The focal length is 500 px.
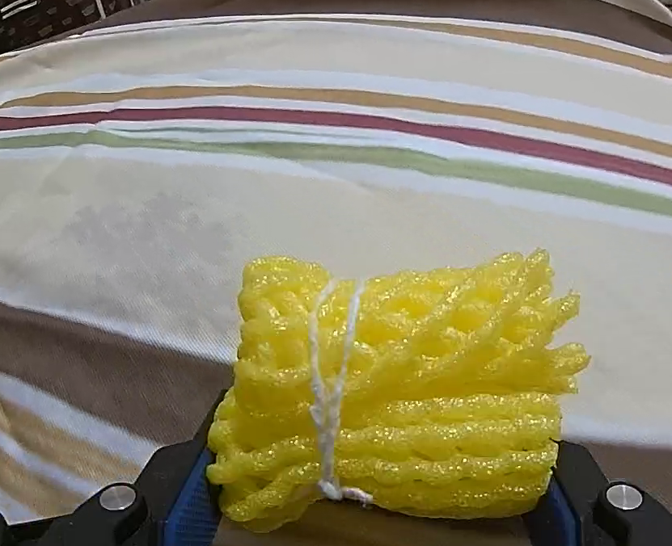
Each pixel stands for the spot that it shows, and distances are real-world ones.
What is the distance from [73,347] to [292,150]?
11.3cm

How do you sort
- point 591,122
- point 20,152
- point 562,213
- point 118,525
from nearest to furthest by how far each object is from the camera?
point 118,525 < point 562,213 < point 591,122 < point 20,152

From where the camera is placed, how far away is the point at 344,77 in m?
0.233

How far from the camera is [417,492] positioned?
7.7 centimetres

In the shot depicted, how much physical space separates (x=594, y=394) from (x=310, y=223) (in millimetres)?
106

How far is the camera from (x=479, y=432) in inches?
3.02

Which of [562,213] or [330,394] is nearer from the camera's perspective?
[330,394]

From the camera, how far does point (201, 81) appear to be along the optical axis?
0.818 feet

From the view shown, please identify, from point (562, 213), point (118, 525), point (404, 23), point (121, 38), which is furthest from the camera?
point (121, 38)

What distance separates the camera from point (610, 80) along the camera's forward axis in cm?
21.7

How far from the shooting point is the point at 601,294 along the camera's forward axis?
0.139m

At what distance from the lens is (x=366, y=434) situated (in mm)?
80

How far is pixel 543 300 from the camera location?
8.6 cm

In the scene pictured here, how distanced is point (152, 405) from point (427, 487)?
0.287ft

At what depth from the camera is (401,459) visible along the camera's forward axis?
7.9 centimetres

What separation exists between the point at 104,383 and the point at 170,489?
7.2 cm

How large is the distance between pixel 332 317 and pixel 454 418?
0.090ft

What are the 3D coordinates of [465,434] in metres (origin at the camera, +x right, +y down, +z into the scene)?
(0.021, 0.027, 0.077)

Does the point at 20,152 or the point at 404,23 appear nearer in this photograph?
the point at 20,152

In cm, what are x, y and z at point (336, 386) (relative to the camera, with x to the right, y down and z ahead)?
(0.0, 1.9, 8.2)

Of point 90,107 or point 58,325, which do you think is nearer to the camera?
point 58,325

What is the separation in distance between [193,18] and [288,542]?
327 mm

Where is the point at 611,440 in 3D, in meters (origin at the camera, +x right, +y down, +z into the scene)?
(0.071, 0.044, 0.110)
